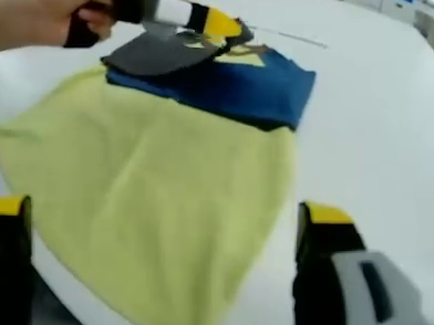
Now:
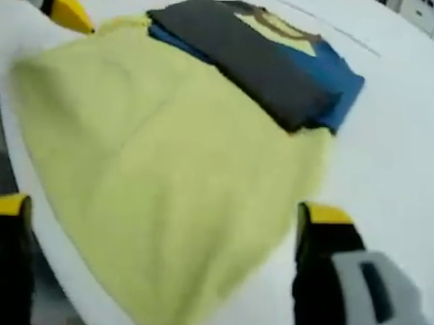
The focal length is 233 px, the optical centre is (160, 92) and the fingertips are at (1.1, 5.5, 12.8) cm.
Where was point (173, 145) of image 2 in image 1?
[151, 175]
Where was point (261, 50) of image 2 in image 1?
[213, 72]
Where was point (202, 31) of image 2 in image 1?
[157, 66]
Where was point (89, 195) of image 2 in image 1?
[84, 234]
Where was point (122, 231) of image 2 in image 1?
[122, 259]
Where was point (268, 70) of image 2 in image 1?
[222, 89]
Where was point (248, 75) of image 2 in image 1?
[206, 97]
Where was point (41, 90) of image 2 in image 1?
[21, 149]
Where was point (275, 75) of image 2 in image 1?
[229, 92]
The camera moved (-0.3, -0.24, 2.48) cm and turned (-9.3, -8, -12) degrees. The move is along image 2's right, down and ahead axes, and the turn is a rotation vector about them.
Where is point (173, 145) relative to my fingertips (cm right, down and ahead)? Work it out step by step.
Same point in image 1: (151, 175)
Lens distortion: too large to triangulate
Estimated depth: about 20.2 cm
Right of the camera = (x - centre x) * depth / focal length = (173 - 160) * 20.2 / 233 = 1.1 cm
Down from the camera = (y - centre y) * depth / focal length = (145 - 92) * 20.2 / 233 = 4.6 cm
Offset = (right, down, depth) - fingertips = (1.1, 4.6, 20.2) - (1.1, 5.5, 12.8) = (0.0, -0.9, 7.4) cm
Between the fingers? no
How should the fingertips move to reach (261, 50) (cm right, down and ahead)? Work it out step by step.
Same point in image 1: (213, 72)
Lens distortion: too large to triangulate
Estimated depth: about 27.8 cm
Right of the camera: about 13.1 cm
Down from the camera: about -5.4 cm
Offset = (right, down, depth) - fingertips = (13.1, -5.4, 27.8) - (1.1, 5.5, 12.8) = (12.0, -10.9, 15.0) cm
Between the fingers? no
